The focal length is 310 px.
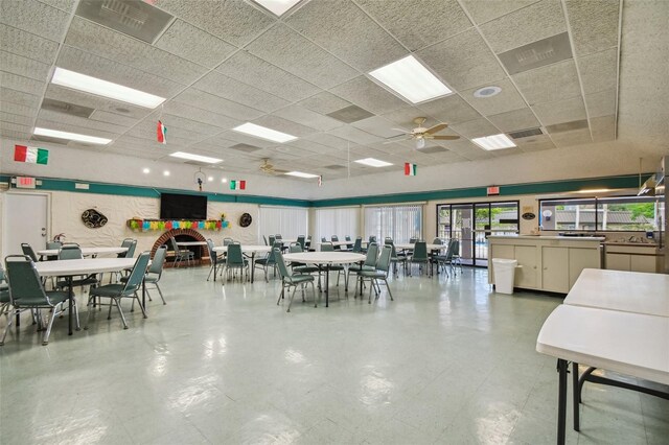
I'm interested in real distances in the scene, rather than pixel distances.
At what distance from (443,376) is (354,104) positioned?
419 cm

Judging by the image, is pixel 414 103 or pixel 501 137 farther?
pixel 501 137

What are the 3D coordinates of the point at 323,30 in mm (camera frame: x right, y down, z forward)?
(-114, -1998, 3195)

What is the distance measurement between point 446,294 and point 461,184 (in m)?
5.18

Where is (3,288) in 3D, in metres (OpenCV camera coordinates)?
(-4.08, 0.82, 3.79)

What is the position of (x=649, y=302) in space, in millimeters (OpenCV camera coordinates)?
(1963, 498, 1911)

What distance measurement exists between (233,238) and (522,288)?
9240 mm

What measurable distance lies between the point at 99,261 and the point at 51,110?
3.16m

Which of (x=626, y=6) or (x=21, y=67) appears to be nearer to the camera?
(x=626, y=6)

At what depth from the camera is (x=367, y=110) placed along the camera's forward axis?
5.35 m

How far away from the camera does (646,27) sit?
2979 mm

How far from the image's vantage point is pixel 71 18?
3.01m

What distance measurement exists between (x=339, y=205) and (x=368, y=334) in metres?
9.86

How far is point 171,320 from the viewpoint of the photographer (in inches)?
163

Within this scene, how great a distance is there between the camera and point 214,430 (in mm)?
1897

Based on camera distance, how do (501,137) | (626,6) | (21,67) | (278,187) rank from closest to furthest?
(626,6) → (21,67) → (501,137) → (278,187)

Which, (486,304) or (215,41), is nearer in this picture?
(215,41)

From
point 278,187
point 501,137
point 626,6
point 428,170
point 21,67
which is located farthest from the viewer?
point 278,187

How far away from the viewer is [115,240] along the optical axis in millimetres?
8914

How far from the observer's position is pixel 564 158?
7.99m

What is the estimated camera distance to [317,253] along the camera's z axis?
6.17 meters

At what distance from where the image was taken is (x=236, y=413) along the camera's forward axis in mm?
2072

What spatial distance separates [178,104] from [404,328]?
16.3ft
